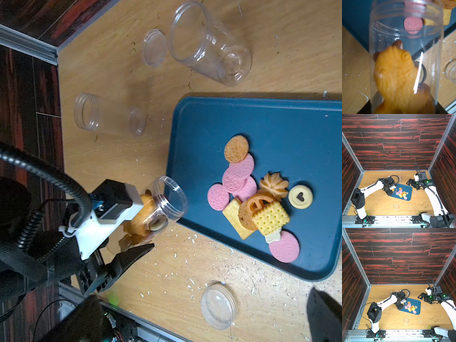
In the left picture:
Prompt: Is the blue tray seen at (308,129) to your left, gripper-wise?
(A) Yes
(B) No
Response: B

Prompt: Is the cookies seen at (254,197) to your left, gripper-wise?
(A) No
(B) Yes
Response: A

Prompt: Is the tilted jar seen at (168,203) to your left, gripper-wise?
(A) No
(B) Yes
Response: B

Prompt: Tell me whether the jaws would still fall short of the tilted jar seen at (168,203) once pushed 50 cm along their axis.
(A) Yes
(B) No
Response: B

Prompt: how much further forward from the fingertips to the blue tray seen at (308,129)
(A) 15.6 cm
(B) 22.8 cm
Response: B

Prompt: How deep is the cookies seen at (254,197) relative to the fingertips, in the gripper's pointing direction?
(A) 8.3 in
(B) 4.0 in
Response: A

